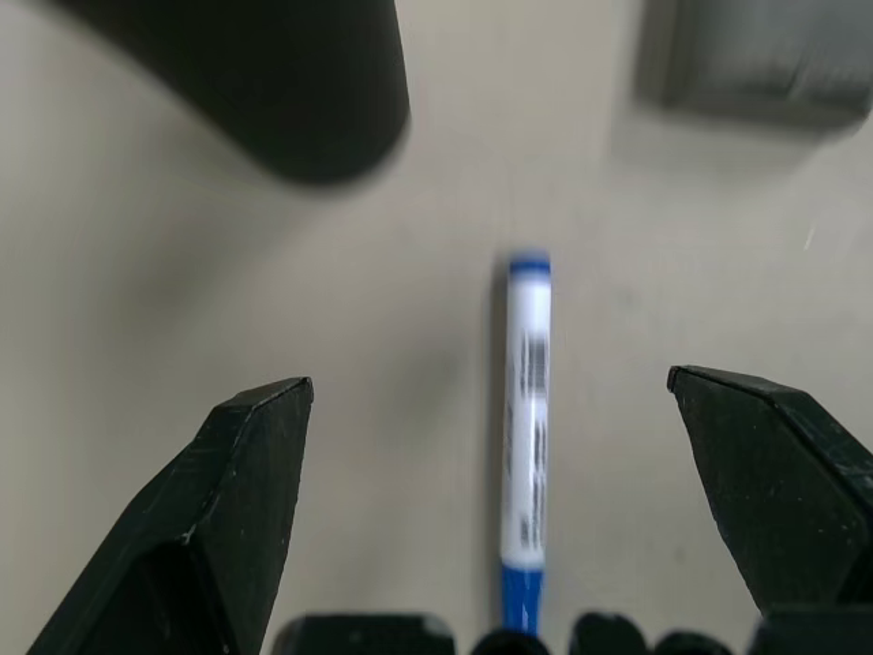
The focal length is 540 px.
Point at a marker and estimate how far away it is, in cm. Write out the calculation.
Location: (528, 303)
Endpoints: (503, 443), (546, 444)
Size in the image = √((546 − 503)² + (444 − 443)²) = 43 px
Physical size ≈ 1.3 cm
Distance = focal length × physical size ÷ size in the image = 540 × 1.3 ÷ 43 = 16.3 cm
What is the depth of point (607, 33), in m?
0.180
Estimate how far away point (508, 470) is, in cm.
16.9
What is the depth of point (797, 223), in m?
0.174
